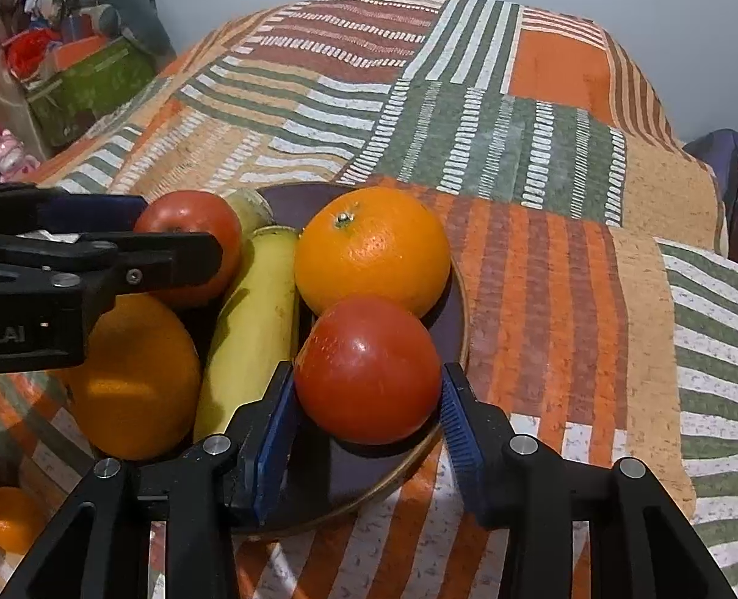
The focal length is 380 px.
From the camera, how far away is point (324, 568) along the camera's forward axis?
106 millimetres

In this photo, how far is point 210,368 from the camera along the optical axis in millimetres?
127

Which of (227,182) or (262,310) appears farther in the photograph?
(227,182)

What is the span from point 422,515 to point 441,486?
1.3 cm

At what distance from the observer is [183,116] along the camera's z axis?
28.0 cm

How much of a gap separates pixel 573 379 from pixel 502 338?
0.037 meters

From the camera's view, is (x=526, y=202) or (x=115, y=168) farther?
(x=115, y=168)

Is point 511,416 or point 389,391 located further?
point 511,416

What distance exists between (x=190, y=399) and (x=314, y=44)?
15.06 inches

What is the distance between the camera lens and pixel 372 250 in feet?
0.435

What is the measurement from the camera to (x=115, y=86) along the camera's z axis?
1.038 m

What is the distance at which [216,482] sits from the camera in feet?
0.218

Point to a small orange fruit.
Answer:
(11, 518)

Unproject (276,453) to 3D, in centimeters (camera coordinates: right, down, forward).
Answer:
(-2.1, 3.6, 8.1)

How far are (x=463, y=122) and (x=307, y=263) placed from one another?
22.0cm

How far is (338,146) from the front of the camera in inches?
11.55

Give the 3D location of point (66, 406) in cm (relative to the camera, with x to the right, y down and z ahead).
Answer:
(-16.1, 6.0, 14.7)

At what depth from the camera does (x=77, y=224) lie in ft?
0.420
